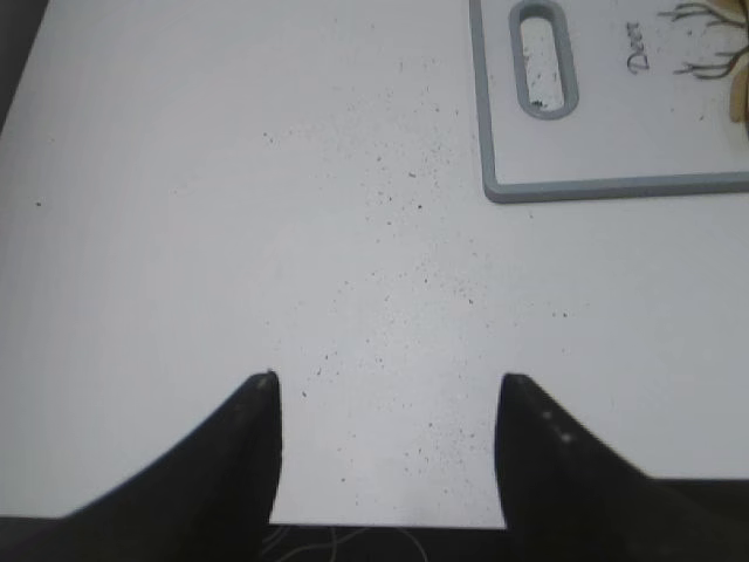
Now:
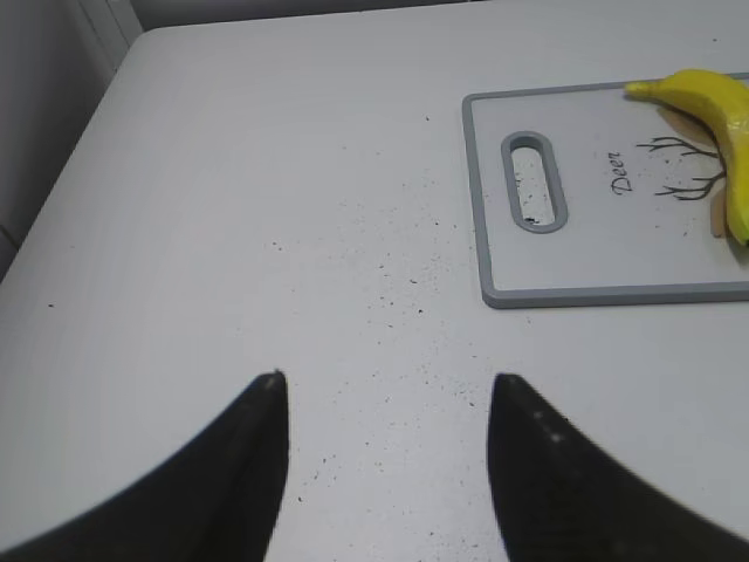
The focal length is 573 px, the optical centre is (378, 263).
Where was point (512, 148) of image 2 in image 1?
[521, 17]
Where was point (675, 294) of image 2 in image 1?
[685, 185]
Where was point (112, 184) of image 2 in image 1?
[85, 67]
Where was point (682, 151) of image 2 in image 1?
[707, 21]
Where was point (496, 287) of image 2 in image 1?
[499, 181]
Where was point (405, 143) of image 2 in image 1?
[403, 14]
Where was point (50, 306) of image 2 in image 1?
[38, 204]
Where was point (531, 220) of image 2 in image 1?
[539, 104]
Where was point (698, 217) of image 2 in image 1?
[717, 98]
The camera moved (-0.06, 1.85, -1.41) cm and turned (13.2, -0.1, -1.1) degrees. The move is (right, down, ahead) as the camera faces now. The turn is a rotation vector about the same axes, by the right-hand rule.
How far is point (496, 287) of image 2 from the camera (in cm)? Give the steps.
Match in image 1: (499, 181)
Lens distortion: small
With the camera's turn undone = (499, 181) rotated by (-13.2, 0.1, 1.1) degrees = (500, 316)
Shift in y = 316 − 287 = 29 px
Pixels from centre = 316 − 263 = 53 px
Depth = (focal length × move down − pixels from centre × move ahead) / shift = (573 × 1.85 − 53 × (-1.41)) / 29 = (1060.05 − (-74.73)) / 29 = 1134.78 / 29 = 39.1 cm
